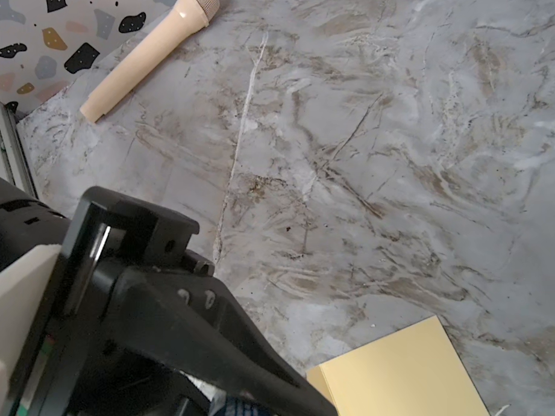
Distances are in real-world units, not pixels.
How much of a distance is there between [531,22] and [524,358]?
0.326 meters

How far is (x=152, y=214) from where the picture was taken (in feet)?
0.489

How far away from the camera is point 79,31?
2.072ft

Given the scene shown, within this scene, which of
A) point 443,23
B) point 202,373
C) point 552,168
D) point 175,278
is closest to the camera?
point 202,373

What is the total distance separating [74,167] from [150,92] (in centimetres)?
14.1

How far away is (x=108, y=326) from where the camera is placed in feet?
0.406

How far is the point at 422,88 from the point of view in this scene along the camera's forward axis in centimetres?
46.0

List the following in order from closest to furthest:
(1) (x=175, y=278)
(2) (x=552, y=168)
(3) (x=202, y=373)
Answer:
(3) (x=202, y=373), (1) (x=175, y=278), (2) (x=552, y=168)

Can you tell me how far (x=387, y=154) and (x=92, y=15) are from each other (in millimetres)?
497

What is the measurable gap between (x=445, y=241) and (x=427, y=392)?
5.02 inches

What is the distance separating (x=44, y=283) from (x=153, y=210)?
0.044 meters

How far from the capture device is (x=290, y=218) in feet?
1.419

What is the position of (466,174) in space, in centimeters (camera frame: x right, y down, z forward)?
(17.9, -2.8, 41.2)

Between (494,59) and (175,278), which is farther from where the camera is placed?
(494,59)

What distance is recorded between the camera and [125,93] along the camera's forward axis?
0.553m

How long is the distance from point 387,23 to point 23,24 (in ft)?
1.663

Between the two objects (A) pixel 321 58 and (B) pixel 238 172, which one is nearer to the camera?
(B) pixel 238 172

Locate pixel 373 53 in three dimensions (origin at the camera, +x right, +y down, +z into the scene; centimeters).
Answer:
(10.8, -16.6, 49.4)

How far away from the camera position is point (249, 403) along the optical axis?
0.394 feet

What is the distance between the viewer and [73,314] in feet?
0.426

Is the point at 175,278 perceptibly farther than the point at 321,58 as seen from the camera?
No

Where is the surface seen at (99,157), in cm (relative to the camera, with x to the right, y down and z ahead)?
(-23.9, -6.2, 52.8)

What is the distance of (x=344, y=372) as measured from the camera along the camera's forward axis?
1.183 ft
